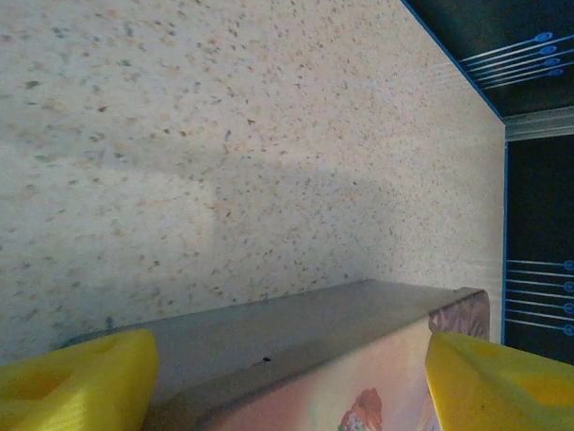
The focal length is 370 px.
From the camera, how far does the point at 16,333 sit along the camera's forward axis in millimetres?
123

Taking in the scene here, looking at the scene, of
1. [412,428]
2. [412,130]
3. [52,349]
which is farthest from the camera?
[412,130]

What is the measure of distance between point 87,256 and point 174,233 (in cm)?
3.9

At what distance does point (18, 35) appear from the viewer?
12.3 cm

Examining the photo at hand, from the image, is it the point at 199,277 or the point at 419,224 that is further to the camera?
the point at 419,224

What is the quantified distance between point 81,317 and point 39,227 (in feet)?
0.121

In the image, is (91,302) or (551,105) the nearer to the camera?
(91,302)

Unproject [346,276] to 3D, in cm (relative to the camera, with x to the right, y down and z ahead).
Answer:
(4.4, 4.5, 27.1)

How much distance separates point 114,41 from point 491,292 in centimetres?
61.9

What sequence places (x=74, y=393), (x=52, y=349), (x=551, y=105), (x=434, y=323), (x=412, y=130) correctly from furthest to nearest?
1. (x=551, y=105)
2. (x=412, y=130)
3. (x=434, y=323)
4. (x=52, y=349)
5. (x=74, y=393)

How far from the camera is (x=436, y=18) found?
40.8 centimetres

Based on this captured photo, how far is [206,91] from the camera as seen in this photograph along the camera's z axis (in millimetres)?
180

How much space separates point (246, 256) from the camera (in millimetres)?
200

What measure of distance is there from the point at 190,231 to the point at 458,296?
155 mm

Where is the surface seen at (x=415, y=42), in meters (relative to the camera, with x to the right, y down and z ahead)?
(0.129, -0.173, 0.366)

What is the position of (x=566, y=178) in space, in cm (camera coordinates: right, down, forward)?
(49.6, -6.5, 64.5)

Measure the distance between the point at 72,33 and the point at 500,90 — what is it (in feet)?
2.037

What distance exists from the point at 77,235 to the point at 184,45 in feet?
0.323

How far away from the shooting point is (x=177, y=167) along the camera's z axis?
16.8 cm

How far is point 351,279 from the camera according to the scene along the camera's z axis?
277 mm

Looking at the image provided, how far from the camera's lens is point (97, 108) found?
5.59 inches

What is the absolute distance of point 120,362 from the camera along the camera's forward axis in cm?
7.6
